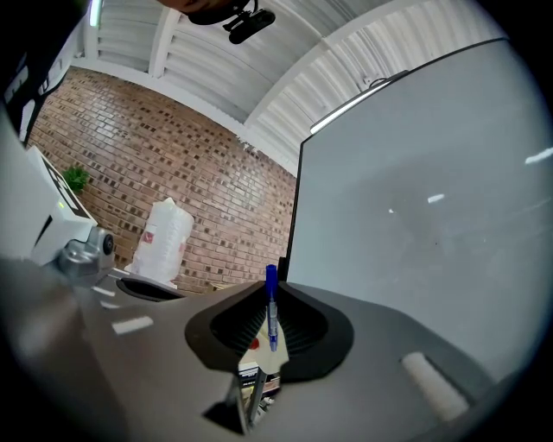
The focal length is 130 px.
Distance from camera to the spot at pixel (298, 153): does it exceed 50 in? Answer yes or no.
yes

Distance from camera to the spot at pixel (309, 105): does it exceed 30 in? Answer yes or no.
yes

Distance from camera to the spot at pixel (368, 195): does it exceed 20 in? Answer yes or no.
no

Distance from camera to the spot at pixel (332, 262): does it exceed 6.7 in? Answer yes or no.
yes

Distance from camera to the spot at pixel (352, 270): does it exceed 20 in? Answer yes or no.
no

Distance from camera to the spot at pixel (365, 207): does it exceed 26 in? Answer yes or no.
no

